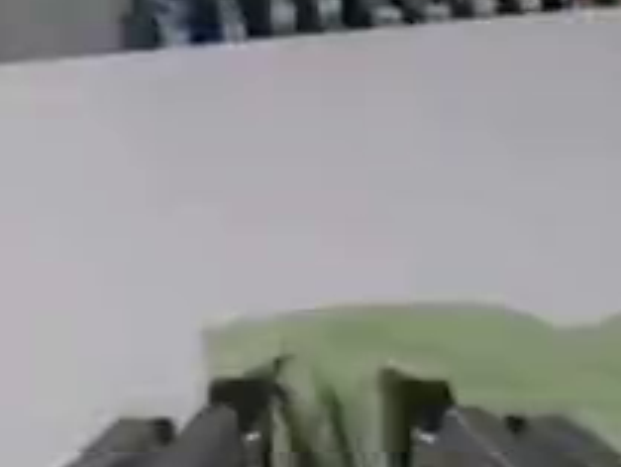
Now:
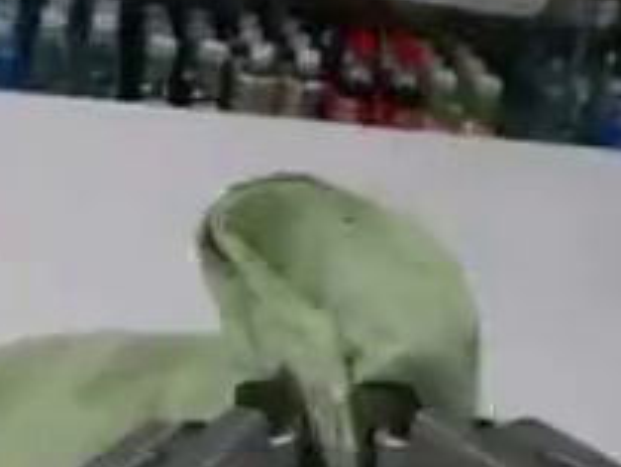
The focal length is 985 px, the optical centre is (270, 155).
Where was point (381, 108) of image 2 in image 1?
hidden
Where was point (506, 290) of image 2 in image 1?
out of view
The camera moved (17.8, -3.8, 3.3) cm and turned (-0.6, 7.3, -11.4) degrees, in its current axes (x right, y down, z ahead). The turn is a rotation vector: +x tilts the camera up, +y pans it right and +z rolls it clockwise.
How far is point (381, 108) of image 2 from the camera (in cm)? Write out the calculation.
In image 1: hidden, so can't triangulate
Depth by eye ≈ 147.5 cm
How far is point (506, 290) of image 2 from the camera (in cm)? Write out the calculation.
In image 1: out of view, so can't triangulate
Depth by eye ≈ 49.6 cm
